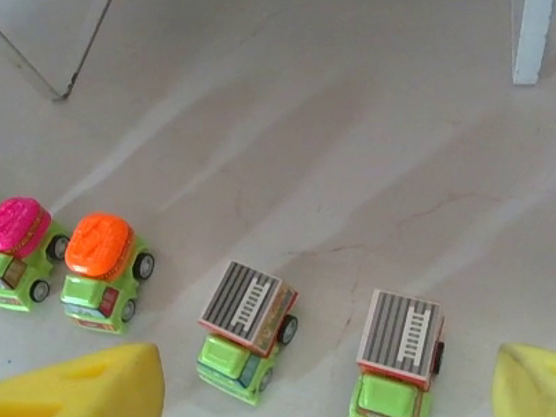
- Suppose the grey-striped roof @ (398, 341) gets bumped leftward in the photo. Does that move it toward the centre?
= yes
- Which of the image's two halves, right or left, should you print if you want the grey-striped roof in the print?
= right
